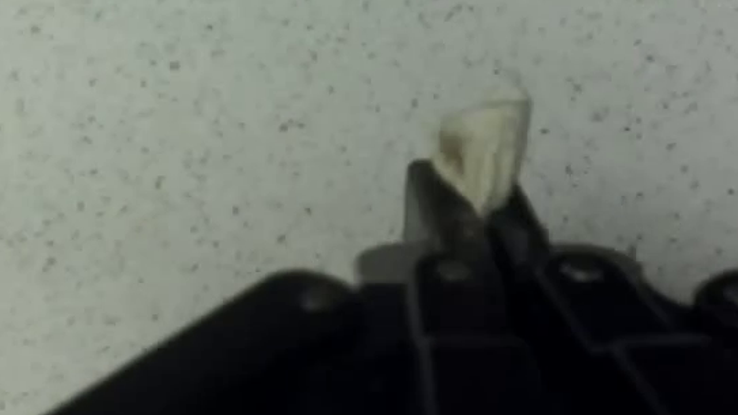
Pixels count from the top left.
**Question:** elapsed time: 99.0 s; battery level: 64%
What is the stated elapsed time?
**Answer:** 99.0 s

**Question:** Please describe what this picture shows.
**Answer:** A dark robotic gripper is positioned over a pale, speckled surface, with a small, blurry, off-white object at the tips of its jaws.

**Question:** From the camera, how far is the point at x=488, y=143? Give it in m.
**Answer:** 0.168 m.

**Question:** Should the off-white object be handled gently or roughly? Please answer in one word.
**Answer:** Gently

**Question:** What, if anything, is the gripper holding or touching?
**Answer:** The gripper appears to be holding a small, off-white object between its fingertips.

